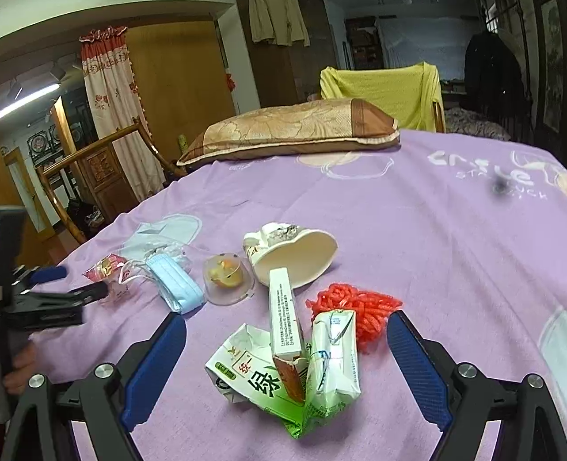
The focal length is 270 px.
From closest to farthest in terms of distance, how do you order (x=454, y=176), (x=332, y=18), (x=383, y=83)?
(x=454, y=176) < (x=383, y=83) < (x=332, y=18)

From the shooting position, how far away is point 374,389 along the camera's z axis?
16.1 cm

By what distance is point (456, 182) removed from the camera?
382 mm

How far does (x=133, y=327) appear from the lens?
256 mm

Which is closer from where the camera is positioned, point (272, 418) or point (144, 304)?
point (272, 418)

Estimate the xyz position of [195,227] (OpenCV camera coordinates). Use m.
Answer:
(-0.143, -0.006, 0.430)

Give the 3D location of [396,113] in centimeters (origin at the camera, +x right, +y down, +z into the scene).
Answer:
(52.7, -55.6, 111.8)

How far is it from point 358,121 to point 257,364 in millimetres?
573

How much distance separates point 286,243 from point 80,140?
4.238m

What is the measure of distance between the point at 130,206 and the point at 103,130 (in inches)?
35.36

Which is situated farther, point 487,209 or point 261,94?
point 261,94

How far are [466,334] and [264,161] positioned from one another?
57.9cm

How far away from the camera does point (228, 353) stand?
0.546ft

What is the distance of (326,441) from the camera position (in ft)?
0.444

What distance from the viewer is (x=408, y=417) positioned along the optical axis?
0.442 feet

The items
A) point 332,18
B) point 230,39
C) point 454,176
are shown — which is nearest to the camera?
point 454,176

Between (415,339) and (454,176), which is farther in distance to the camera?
(454,176)

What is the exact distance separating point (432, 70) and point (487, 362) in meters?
1.249

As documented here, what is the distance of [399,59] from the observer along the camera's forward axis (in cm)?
388.0

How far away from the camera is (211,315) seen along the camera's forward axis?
25.8 cm

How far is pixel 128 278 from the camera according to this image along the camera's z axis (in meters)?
0.270

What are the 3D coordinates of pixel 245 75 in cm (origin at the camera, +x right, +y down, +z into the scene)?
(-38.3, -152.6, 236.4)

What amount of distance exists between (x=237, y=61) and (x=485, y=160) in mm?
2553
